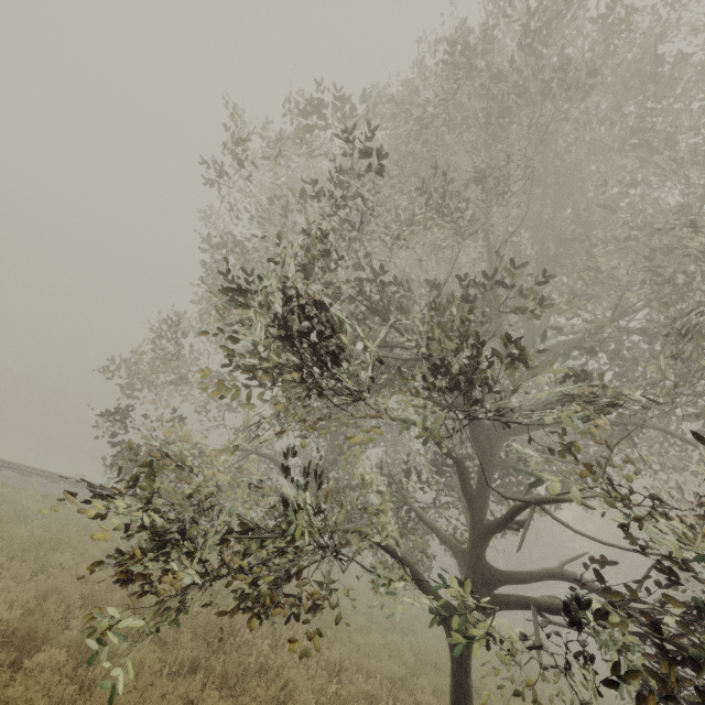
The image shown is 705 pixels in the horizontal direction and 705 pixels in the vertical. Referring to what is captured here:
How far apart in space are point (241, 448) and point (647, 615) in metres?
9.80

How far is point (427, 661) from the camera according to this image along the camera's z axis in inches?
419

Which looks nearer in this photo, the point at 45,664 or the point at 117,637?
the point at 117,637

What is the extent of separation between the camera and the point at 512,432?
699 centimetres

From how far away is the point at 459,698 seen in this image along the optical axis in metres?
5.50

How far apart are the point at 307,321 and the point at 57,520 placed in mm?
13679

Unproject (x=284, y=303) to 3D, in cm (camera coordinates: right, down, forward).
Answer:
(-66, -48, 345)

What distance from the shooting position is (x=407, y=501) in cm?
798

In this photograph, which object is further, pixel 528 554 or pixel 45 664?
pixel 528 554

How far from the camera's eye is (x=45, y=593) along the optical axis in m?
6.91

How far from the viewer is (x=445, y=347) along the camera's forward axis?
4.43 metres

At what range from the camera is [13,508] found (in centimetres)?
1090

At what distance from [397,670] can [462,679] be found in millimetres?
4256

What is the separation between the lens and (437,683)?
8.64m

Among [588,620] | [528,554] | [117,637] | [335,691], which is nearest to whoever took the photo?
[117,637]

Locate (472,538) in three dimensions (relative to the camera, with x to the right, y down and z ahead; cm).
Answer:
(214, 333, 632)

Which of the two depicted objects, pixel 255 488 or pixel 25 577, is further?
pixel 25 577

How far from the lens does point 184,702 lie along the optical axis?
5113mm

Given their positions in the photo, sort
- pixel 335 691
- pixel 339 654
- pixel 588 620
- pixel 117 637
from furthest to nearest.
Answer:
pixel 339 654 → pixel 335 691 → pixel 588 620 → pixel 117 637

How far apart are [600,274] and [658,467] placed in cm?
3294

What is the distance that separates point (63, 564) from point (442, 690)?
9.88 meters

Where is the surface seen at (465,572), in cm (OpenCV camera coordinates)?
(200, 389, 624)

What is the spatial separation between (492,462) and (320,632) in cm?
456
